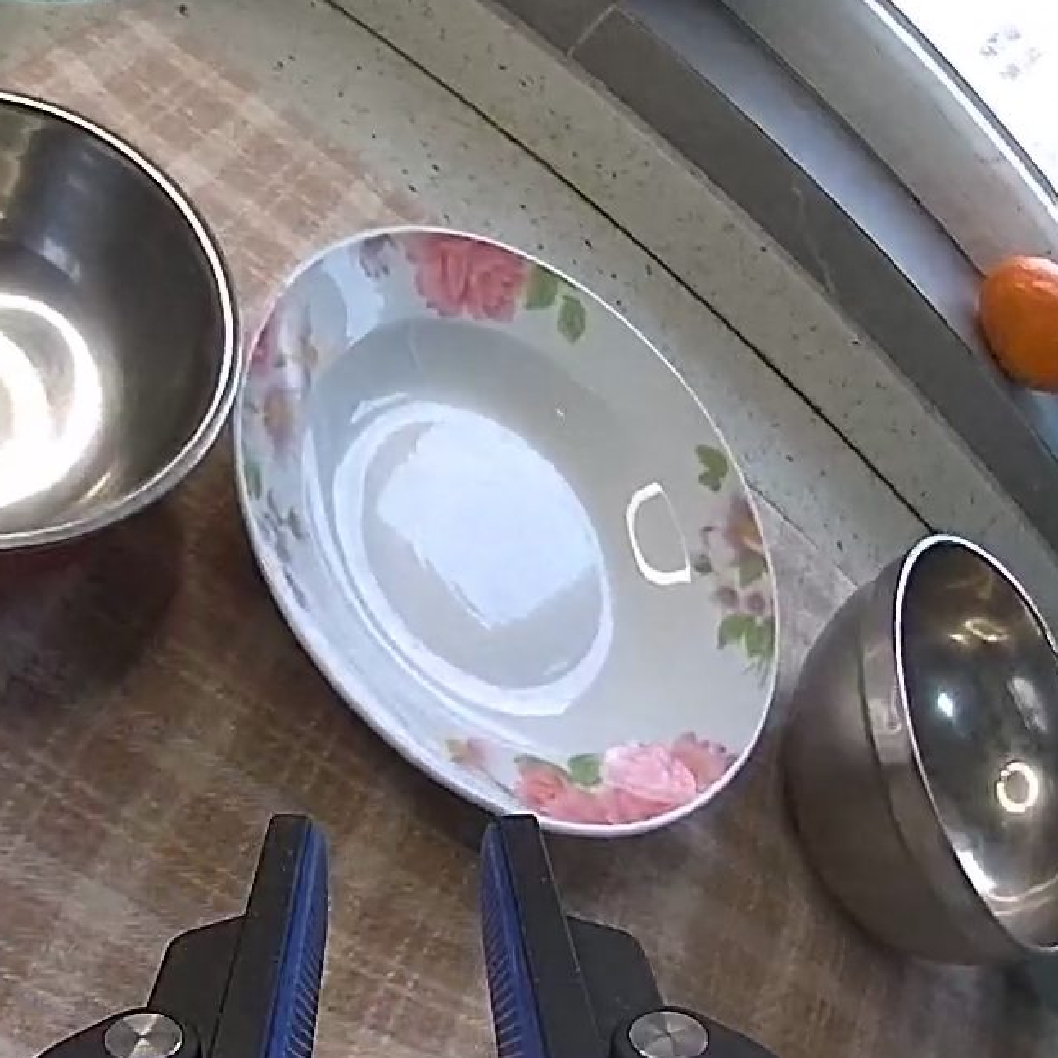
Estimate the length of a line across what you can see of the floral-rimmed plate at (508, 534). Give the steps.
Physical size ≈ 17.5 cm
Edge pixels: (276, 300), (740, 763)
Apparent size = √((740 − 276)² + (763 − 300)²) = 655 px
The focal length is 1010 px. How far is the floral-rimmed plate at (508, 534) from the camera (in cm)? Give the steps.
Distance from the camera = focal length × physical size / apparent size = 1010 × 17.5 / 655 = 27.0 cm
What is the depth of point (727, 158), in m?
0.43
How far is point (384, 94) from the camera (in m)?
0.41
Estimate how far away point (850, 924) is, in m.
0.31
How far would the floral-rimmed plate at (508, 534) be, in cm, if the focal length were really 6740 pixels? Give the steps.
Distance from the camera = focal length × physical size / apparent size = 6740 × 17.5 / 655 = 180.1 cm
